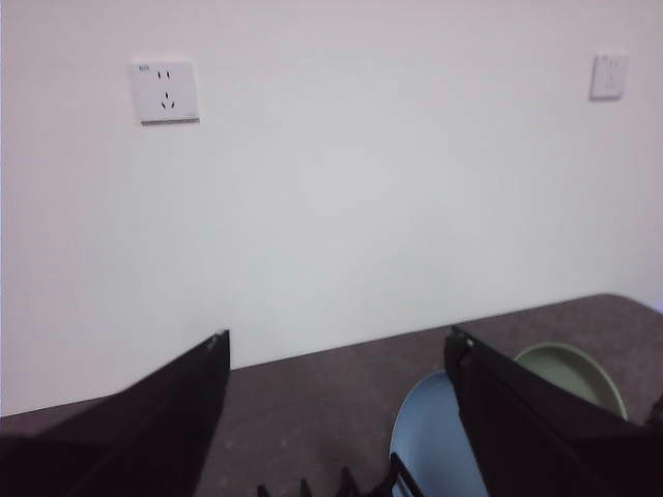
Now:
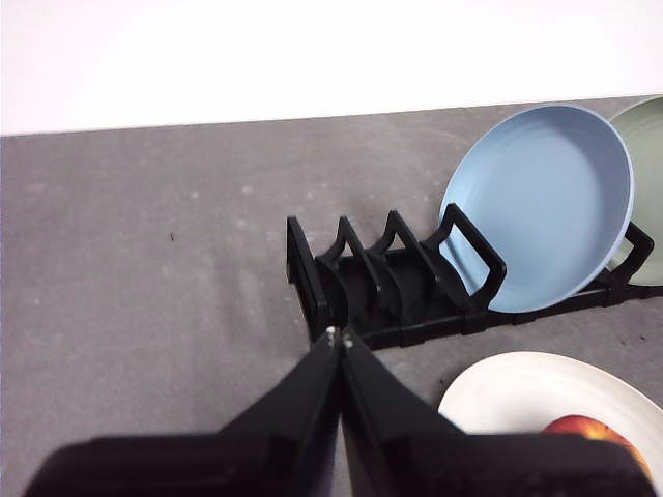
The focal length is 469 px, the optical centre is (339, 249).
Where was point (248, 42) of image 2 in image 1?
[231, 312]
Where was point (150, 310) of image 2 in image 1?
out of view
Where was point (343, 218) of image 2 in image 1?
[303, 482]
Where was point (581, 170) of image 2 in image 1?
hidden
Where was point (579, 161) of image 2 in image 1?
hidden
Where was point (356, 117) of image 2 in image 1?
[326, 352]
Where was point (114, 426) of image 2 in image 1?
out of view
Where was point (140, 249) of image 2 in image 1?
out of view
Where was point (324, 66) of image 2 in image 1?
[294, 319]
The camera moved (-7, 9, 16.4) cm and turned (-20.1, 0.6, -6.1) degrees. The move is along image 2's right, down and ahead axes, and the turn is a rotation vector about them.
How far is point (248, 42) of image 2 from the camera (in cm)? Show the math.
In image 1: (231, 312)
Lens distortion: small
Without the rotation = (231, 312) rotated by (20.1, -0.6, 6.1) degrees = (226, 133)
Parallax in y = 133 - 42 = 91 px
Pixels from centre = 133 - 249 = -116 px
Depth = (focal length · move down - pixels from centre · move ahead) / parallax = (469 · 9 - (-116) · 16.4) / 91 = (4221 - (-1902.4)) / 91 = 6123.4 / 91 = 67.3 cm
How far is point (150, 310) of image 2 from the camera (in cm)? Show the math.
In image 1: out of view, so can't triangulate
Depth by eye ≈ 43.7 cm
